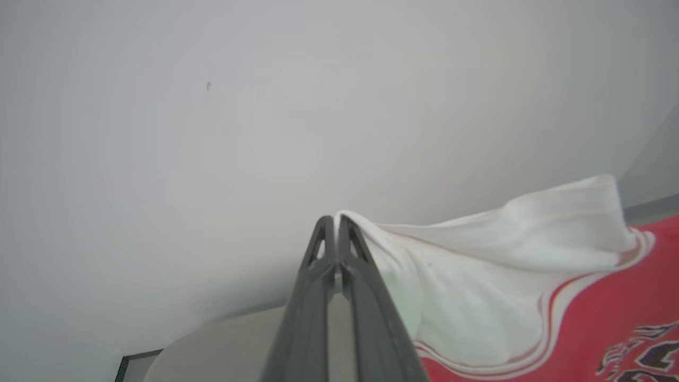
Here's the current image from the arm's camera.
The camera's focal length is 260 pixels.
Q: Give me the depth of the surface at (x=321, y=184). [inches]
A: 15.0 inches
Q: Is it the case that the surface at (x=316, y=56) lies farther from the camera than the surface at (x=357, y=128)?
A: No
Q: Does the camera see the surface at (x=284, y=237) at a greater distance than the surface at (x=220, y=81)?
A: Yes
